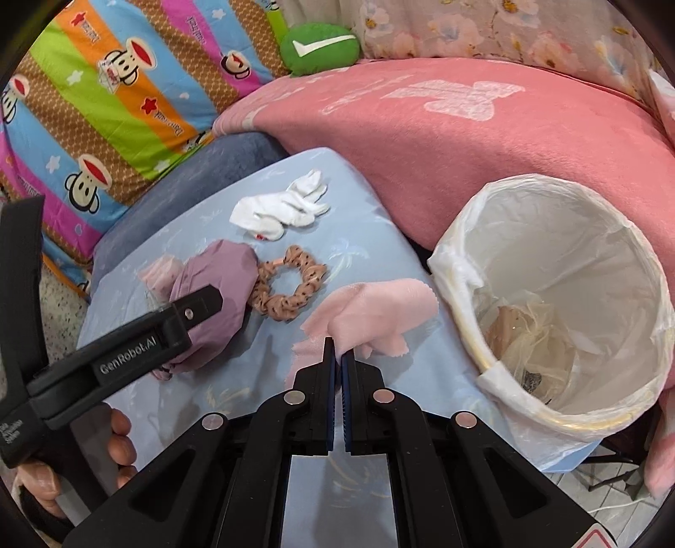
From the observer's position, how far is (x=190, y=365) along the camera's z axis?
0.19m

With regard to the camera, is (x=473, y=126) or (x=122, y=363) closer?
(x=122, y=363)

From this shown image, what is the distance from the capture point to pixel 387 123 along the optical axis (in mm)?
331

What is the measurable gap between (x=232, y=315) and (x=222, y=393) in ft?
0.22

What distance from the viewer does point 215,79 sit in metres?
0.70

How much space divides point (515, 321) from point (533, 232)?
121mm

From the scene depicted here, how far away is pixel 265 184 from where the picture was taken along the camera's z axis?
38.2 cm

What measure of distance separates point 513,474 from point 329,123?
0.51m

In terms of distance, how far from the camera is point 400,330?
0.439 feet

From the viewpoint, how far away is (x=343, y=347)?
116mm

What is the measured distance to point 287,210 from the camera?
11.22 inches

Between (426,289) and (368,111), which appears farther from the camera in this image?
(368,111)

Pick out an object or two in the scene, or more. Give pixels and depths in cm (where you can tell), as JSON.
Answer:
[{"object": "lined bin", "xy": [548, 421]}, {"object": "pale pink cloth scrap", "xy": [371, 316], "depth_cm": 12.6}]

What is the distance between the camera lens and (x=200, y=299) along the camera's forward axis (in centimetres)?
13.6

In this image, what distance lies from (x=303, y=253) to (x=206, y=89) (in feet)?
3.23

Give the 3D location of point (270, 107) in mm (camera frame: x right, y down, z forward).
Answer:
(-193, -496, 595)

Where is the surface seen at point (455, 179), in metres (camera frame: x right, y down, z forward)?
(0.157, -0.140, 0.308)

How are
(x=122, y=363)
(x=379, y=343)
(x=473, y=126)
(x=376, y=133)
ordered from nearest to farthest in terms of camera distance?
1. (x=122, y=363)
2. (x=379, y=343)
3. (x=473, y=126)
4. (x=376, y=133)
